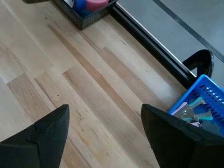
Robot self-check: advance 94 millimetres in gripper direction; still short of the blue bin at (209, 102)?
Yes
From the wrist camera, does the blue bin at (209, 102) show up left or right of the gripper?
Right
